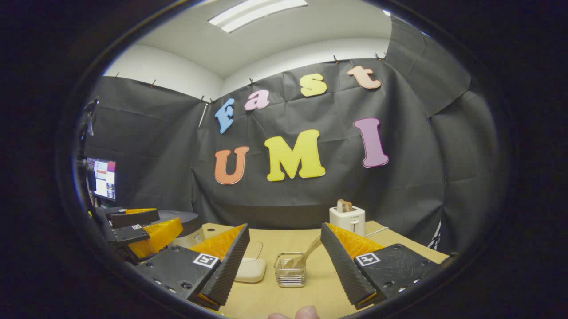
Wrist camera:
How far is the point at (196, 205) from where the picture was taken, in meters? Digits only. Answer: 1.107
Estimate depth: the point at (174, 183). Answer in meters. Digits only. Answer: 1.019
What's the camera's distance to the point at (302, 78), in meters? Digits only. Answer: 0.944
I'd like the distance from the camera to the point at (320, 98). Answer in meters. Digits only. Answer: 0.843
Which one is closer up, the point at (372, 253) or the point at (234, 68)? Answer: point at (372, 253)
